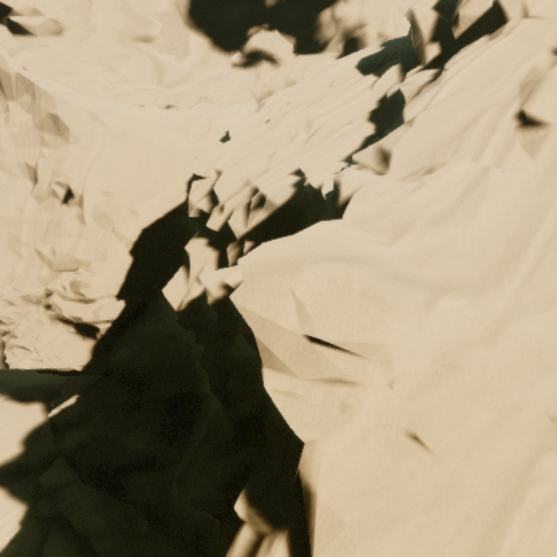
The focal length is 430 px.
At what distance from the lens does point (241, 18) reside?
1154 inches

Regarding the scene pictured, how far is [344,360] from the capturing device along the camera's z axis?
17.0 feet

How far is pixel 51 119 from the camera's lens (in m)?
20.7

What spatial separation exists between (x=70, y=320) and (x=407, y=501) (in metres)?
20.1

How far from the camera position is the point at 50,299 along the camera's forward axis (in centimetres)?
2160

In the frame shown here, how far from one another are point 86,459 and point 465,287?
1769 centimetres

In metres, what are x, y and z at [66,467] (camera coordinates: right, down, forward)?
(-10.96, 10.00, 22.58)

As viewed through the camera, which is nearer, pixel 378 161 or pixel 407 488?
pixel 407 488

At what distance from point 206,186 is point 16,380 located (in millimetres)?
20025

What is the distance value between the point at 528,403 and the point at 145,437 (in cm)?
1590

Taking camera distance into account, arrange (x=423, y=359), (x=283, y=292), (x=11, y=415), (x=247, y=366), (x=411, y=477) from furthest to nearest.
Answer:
(x=11, y=415), (x=247, y=366), (x=423, y=359), (x=411, y=477), (x=283, y=292)

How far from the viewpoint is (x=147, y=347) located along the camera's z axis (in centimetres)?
1747

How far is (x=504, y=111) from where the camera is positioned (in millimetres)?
8773

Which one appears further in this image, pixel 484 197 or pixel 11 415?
pixel 11 415

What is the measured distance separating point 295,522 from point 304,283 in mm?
3195

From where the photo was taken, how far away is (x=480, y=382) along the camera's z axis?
6176 mm

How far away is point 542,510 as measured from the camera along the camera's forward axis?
5.06 meters

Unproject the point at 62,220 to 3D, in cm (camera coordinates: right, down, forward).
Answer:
(-953, -242, 2084)

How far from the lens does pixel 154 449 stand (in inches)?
688

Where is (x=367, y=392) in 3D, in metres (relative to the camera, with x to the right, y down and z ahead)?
(1.21, 1.56, 5.54)

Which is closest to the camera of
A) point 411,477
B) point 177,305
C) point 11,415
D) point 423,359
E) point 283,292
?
point 283,292

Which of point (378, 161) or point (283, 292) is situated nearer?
point (283, 292)

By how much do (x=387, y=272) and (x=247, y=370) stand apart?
10.3 feet
